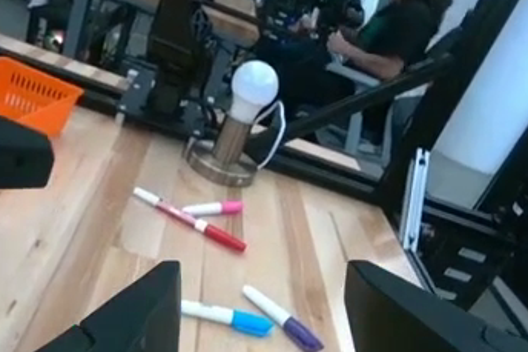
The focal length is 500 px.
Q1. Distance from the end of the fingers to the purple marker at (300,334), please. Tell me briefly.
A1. Close to 337 millimeters.

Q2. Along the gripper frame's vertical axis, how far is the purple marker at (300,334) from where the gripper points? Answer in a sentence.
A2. You'd move 199 millimeters down.

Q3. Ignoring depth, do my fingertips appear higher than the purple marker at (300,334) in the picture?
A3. Yes.

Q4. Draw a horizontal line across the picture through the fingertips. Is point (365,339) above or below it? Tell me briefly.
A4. Point (365,339) appears below the fingertips in the picture.

